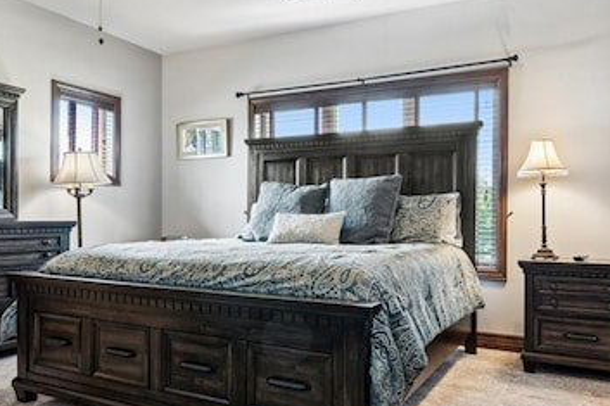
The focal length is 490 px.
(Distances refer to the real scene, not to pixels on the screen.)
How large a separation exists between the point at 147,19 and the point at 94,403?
3404 millimetres

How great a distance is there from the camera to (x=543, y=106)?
12.3 feet

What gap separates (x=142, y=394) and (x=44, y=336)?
739 millimetres

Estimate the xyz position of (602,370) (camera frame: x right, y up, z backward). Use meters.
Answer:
(1.86, -1.05, -2.99)

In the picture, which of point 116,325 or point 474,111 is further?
point 474,111

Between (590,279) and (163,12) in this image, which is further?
(163,12)

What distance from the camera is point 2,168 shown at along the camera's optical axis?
404 cm

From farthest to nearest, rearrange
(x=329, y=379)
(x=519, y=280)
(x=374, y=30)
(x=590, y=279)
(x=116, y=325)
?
1. (x=374, y=30)
2. (x=519, y=280)
3. (x=590, y=279)
4. (x=116, y=325)
5. (x=329, y=379)

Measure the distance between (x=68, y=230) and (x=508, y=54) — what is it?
3.76 meters

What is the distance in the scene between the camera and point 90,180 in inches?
168

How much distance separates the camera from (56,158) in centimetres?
447

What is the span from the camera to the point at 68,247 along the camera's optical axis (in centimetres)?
402

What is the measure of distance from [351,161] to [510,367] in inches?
79.6

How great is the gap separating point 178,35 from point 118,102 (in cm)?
91

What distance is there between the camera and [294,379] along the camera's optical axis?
1952mm

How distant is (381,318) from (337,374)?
27 cm

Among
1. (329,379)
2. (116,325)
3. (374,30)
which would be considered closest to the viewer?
(329,379)

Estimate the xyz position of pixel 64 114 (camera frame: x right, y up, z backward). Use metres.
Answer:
(-2.17, 0.79, -4.58)

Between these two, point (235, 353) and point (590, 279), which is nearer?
point (235, 353)

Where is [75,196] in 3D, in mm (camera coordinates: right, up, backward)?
(-2041, 54, -4484)

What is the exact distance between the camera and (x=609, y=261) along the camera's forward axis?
3.13 meters

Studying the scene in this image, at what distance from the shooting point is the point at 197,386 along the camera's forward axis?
2184mm

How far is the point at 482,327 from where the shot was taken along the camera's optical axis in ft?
12.7
